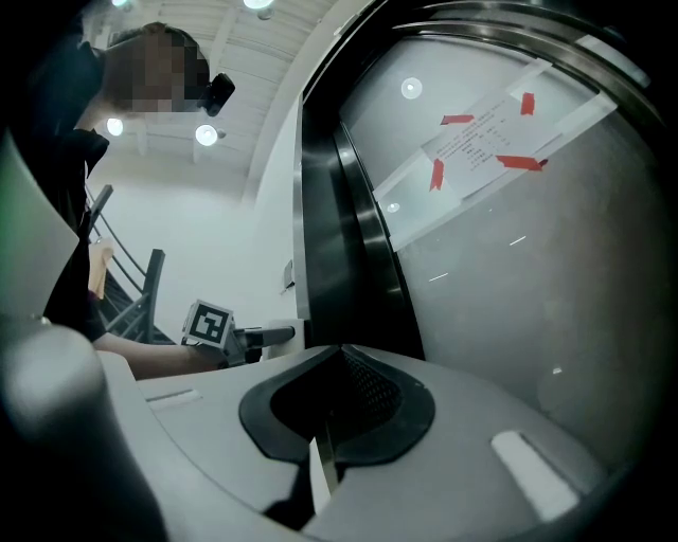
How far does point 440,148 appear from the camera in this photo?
32.7 centimetres

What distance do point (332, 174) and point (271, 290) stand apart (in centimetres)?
65.8

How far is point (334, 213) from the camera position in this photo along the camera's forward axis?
1.664 ft

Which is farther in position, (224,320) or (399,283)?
(399,283)

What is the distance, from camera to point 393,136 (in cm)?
46.3

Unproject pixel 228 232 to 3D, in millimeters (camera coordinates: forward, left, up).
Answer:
(3251, 2589, 801)

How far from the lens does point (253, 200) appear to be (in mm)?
3875

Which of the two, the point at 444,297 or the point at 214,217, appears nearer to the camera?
the point at 444,297

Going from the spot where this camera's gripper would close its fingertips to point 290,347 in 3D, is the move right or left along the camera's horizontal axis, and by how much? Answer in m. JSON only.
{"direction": "left", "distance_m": 0.086}

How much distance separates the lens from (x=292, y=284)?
1.855 feet

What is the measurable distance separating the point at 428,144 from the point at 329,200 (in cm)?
35.4

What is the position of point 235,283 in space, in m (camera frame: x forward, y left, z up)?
(2.985, 2.160, -0.343)

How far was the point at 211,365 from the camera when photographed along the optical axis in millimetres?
187

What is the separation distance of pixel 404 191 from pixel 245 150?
5.234 metres

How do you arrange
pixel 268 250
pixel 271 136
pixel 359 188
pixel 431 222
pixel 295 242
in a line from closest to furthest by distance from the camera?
pixel 431 222, pixel 295 242, pixel 359 188, pixel 268 250, pixel 271 136

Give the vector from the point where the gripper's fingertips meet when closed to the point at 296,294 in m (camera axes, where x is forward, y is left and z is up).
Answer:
(0.291, 0.104, -0.019)

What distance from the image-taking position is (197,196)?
3.052 m

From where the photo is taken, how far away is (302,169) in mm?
518

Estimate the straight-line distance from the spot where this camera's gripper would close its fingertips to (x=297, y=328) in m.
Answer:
0.221

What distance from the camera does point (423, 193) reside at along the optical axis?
1.226ft

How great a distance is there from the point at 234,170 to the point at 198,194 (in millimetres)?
1381

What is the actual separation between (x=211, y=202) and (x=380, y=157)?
449.1cm

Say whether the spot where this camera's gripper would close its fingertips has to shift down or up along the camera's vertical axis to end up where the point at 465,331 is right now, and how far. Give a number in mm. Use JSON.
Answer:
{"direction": "down", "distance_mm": 82}

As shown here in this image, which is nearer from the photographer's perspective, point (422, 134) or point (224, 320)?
point (224, 320)

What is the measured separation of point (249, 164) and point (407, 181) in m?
5.385

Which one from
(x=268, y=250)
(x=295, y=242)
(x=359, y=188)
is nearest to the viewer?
(x=295, y=242)

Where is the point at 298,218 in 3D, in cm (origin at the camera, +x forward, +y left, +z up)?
(45.5, 12.2, 14.3)
